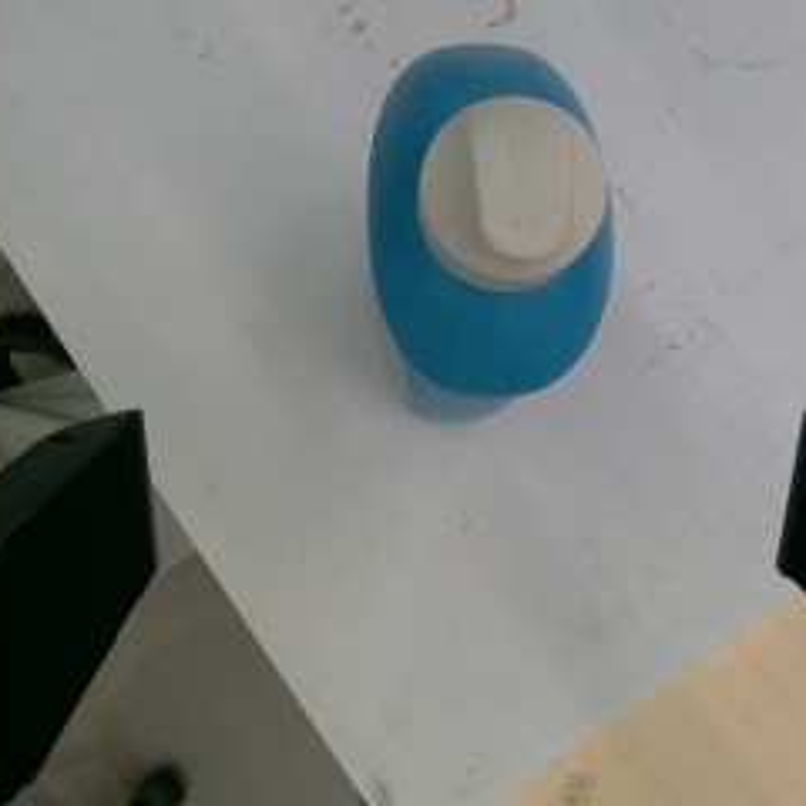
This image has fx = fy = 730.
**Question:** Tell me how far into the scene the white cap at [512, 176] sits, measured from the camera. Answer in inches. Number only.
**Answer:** 4.7

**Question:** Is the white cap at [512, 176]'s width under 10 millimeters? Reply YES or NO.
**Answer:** NO.

